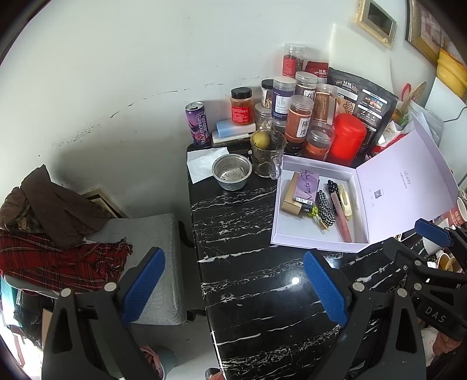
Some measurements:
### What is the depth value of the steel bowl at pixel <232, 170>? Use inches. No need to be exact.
roughly 19 in

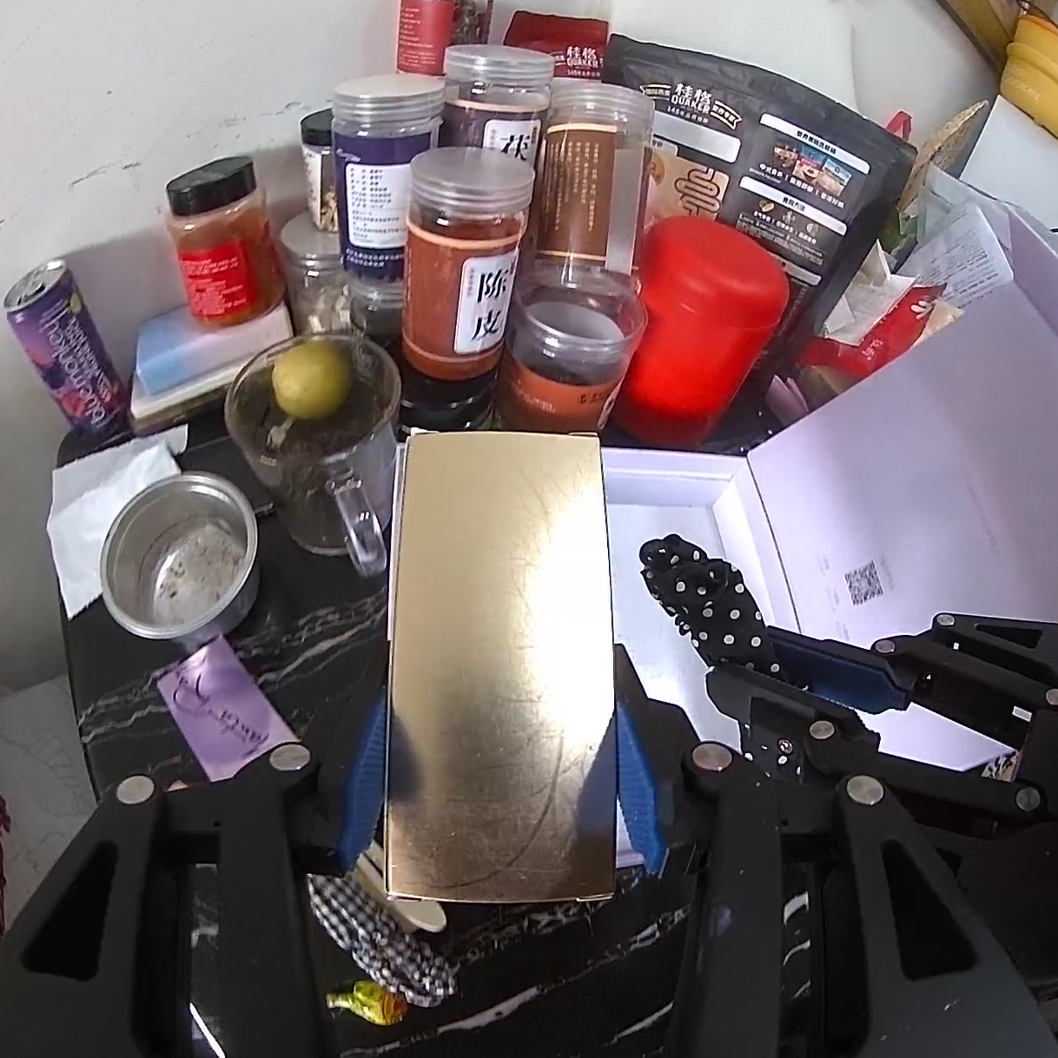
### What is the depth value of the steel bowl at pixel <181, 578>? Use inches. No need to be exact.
roughly 11 in

